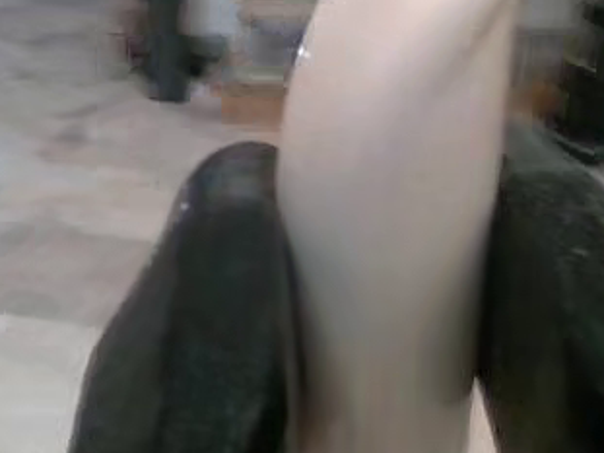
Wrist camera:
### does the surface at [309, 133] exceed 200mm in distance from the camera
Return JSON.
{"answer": false}

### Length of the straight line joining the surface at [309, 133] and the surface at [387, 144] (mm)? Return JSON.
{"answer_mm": 8}

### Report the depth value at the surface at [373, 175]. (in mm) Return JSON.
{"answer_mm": 67}

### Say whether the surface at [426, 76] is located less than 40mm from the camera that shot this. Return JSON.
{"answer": false}

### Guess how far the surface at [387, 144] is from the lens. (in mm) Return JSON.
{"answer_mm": 66}

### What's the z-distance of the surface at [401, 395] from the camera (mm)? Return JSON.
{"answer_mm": 80}

